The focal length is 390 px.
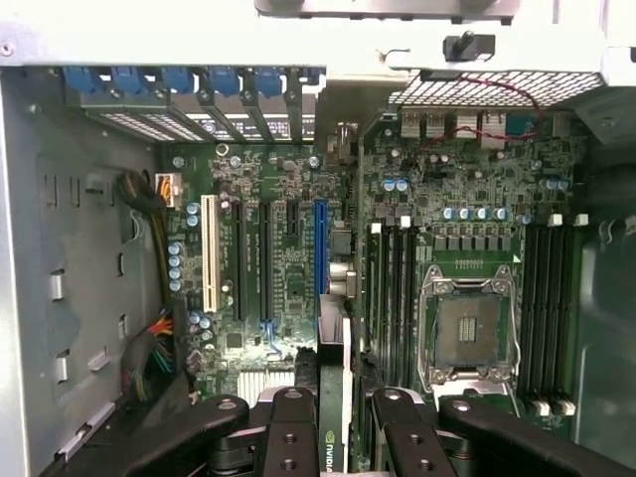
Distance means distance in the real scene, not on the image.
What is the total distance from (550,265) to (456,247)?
0.077 meters

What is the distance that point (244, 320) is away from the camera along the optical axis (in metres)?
0.300

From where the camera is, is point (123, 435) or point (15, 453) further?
point (123, 435)

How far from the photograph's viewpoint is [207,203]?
0.280 m

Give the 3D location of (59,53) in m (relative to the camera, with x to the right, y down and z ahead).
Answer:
(-0.093, -0.068, 0.139)

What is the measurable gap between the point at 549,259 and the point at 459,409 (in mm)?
254

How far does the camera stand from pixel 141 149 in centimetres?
26.5

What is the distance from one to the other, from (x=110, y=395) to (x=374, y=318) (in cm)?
18.3

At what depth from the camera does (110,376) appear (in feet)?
0.733

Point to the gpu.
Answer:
(332, 452)

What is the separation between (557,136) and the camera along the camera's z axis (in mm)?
274

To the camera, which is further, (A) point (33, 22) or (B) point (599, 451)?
(B) point (599, 451)

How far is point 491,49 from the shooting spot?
0.143 metres

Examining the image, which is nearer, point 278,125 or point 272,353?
point 278,125

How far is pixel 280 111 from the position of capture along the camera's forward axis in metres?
0.199

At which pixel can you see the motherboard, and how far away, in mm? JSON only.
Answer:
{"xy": [288, 268], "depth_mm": 299}

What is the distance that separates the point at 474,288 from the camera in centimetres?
30.4

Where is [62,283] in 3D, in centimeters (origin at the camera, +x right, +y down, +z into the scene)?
(-11.8, 1.9, 17.9)

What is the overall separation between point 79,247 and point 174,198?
8.8 cm
